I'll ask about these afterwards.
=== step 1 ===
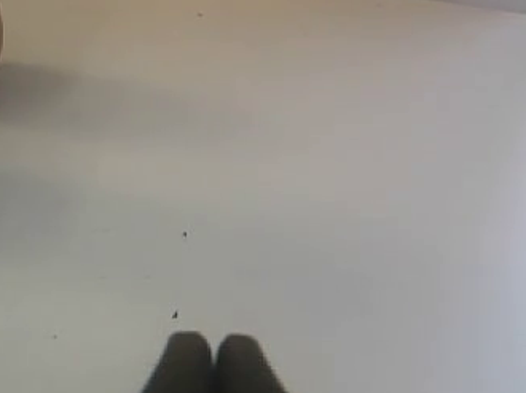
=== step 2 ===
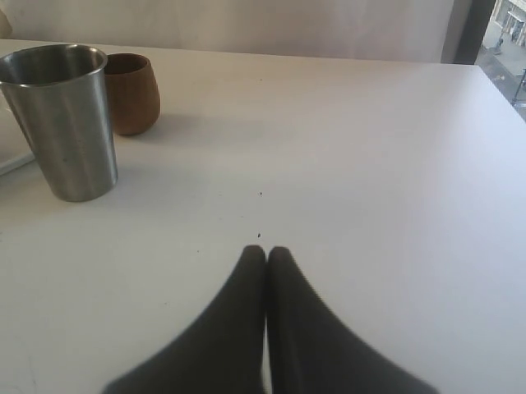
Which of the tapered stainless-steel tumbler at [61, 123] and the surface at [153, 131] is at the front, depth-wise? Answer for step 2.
The tapered stainless-steel tumbler at [61, 123].

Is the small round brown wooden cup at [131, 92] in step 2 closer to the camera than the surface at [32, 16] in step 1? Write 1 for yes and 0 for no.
1

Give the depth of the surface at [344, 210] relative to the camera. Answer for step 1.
41.9cm.

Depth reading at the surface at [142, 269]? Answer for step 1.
35.4cm.

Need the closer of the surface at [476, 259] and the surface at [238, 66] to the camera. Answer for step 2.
The surface at [476, 259].

